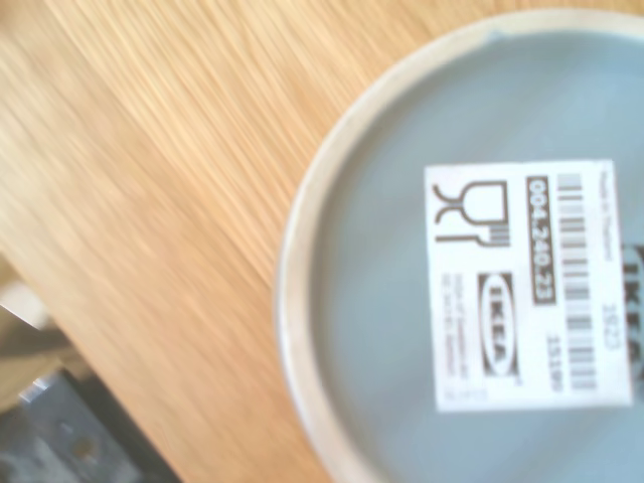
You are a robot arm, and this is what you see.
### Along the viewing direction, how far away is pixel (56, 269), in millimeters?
roughly 159 mm

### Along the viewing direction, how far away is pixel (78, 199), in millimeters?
roughly 160 mm

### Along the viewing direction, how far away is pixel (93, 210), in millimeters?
roughly 161 mm

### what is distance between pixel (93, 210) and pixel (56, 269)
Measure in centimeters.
roughly 2 cm

